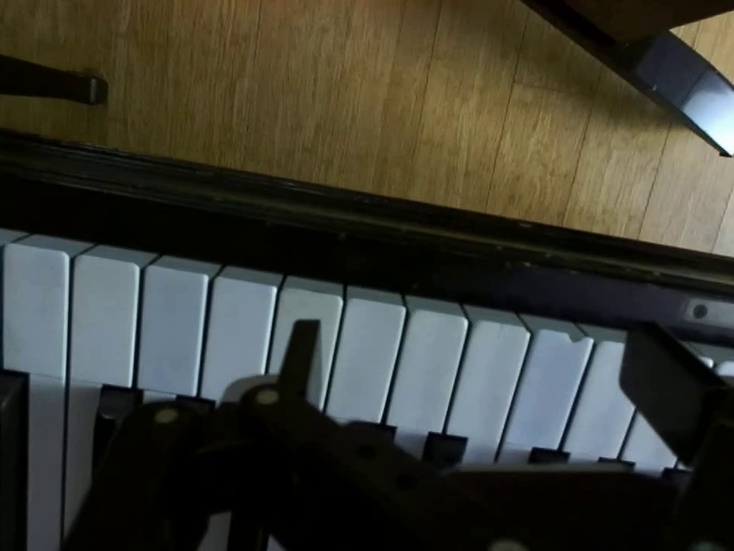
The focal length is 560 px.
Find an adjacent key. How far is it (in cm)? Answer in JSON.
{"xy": [497, 345], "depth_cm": 20.4}
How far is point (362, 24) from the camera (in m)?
0.856
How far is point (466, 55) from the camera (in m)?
0.873
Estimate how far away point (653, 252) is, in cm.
24.0
